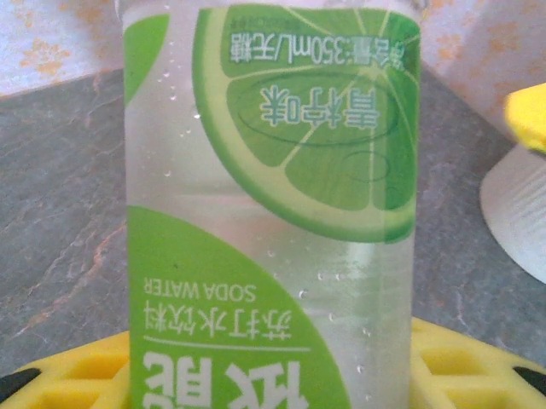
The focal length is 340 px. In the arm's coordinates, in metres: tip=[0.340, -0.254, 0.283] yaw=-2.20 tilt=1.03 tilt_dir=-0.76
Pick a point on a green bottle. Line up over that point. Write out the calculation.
Green bottle: at (273, 196)
Going straight down, the gripper lands at: (273, 329)
Offset right in the picture ≈ -0.010 m
Offset up in the picture ≈ 0.007 m
Picture right, in the arm's axes = (cos(yaw), sin(yaw)) = (cos(-2.20), sin(-2.20)) = (-0.589, -0.808)
Picture up, in the arm's axes = (-sin(yaw), cos(yaw)) = (0.808, -0.589)
Move = offset right × picture right + offset up × picture up = -0.010 × (-0.589, -0.808) + 0.007 × (0.808, -0.589) = (0.012, 0.004) m
New position = tip + move = (0.340, -0.254) + (0.012, 0.004) = (0.352, -0.250) m
Distance to move = √(0.012² + 0.004²) = 0.013 m
Already lined up (within 0.02 m)? 0.013 < 0.02, so yes
